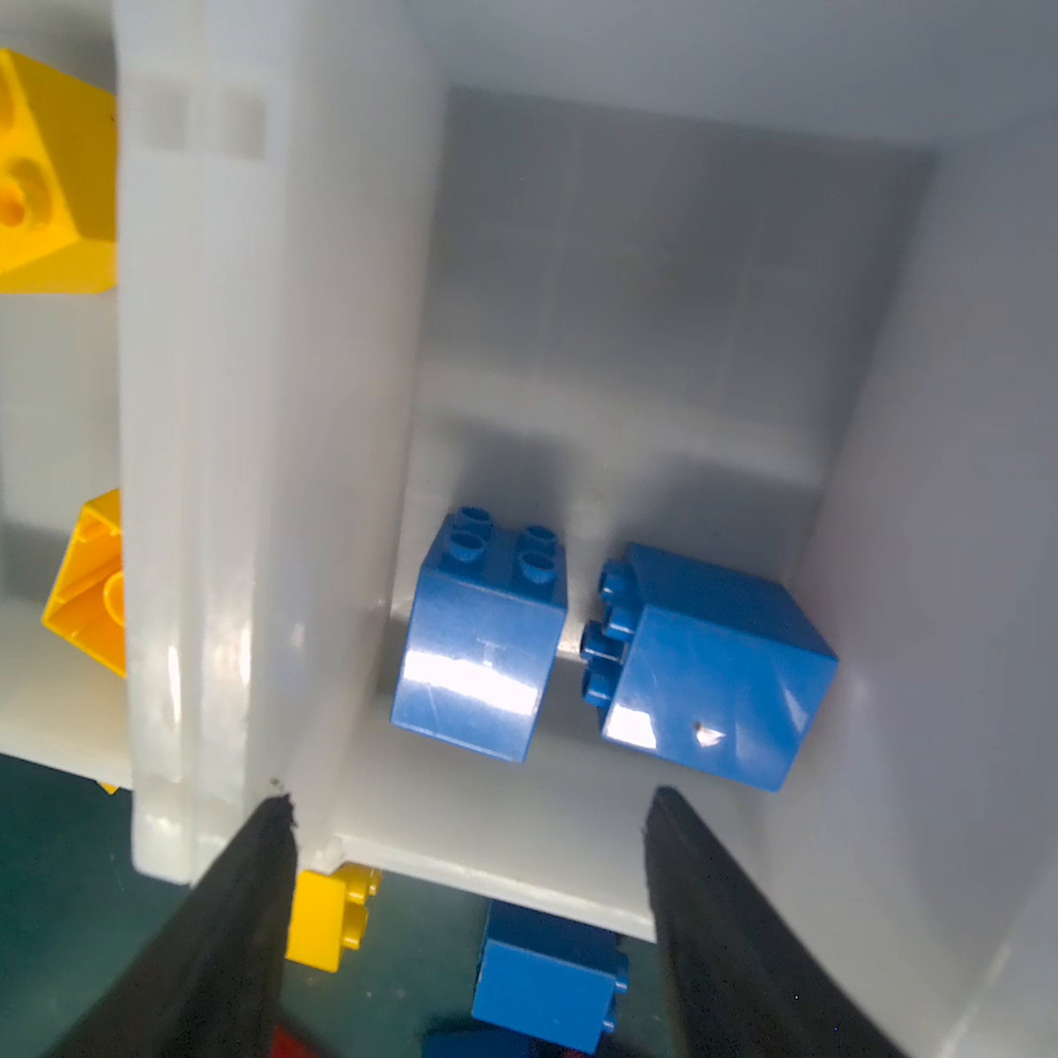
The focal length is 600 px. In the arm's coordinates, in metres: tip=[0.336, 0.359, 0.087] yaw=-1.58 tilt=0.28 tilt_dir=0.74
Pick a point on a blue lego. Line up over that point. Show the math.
Blue lego: pixel (485, 629)
Spot straight below the gripper: (480, 696)
Error right in the image ≈ 0.001 m
Error up in the image ≈ 0.015 m
Image right, in the arm's axes = (cos(yaw), sin(yaw)) = (cos(-1.58), sin(-1.58)) = (-0.009, -1.000)
Image up, in the arm's axes = (-sin(yaw), cos(yaw)) = (1.000, -0.009)
Move = error right × image right + error up × image up = 0.001 × (-0.009, -1.000) + 0.015 × (1.000, -0.009) = (0.015, -0.001) m
New position = tip + move = (0.336, 0.359) + (0.015, -0.001) = (0.351, 0.358) m
Distance to move = √(0.015² + (-0.001)²) = 0.015 m
Lined up before the move (within 0.02 m)? 0.015 < 0.02, so yes
